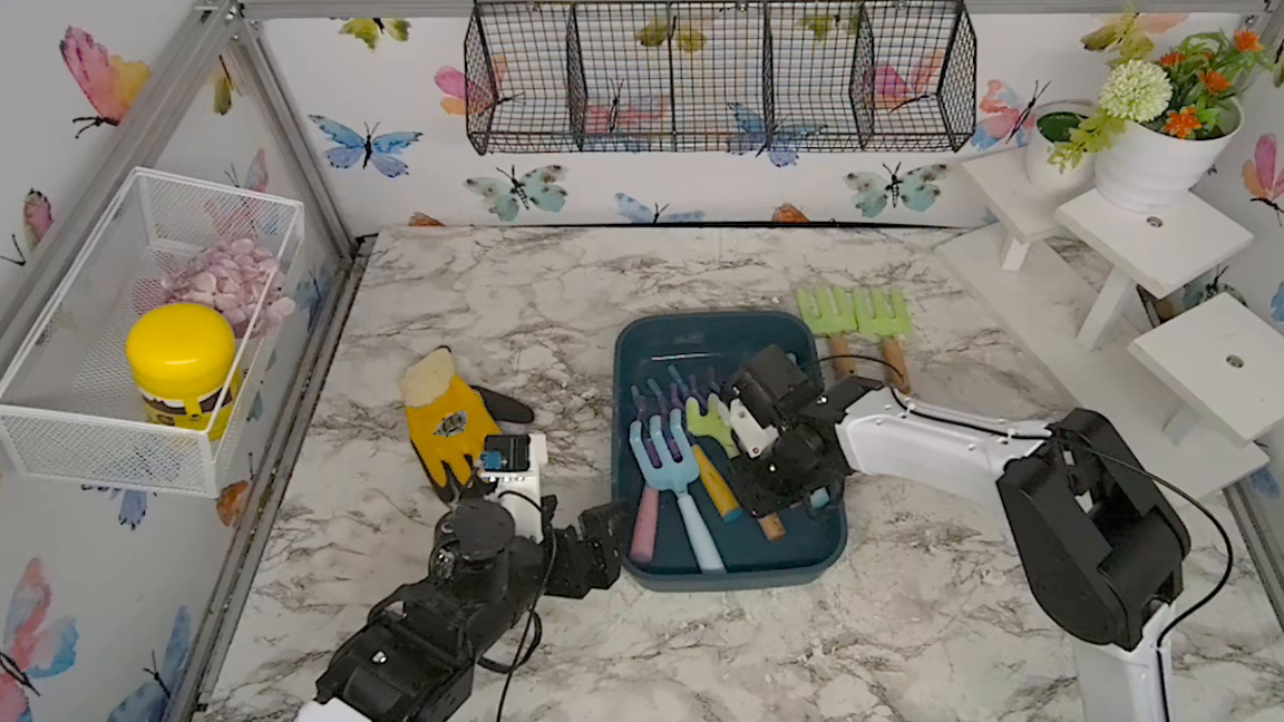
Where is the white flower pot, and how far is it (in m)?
(1150, 168), 0.894 m
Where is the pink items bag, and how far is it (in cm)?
(243, 281), 70.5 cm
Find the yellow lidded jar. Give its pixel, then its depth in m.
(182, 352), 0.645 m
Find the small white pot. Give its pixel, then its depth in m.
(1047, 124), 1.043 m
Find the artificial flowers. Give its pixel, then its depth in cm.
(1194, 90), 84.3 cm
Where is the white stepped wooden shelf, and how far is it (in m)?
(1185, 389), 0.882 m
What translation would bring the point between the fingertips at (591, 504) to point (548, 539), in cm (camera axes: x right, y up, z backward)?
-2.1, -0.7, 10.5
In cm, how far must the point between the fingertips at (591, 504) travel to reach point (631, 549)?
13.5
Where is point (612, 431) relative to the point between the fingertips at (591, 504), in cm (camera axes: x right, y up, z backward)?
0.4, 5.0, -15.3
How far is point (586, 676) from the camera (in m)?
0.853
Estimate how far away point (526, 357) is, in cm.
111.2
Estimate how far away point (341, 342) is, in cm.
112.8
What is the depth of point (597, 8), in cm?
94.5
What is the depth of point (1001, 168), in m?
1.101
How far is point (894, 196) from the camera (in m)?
1.248
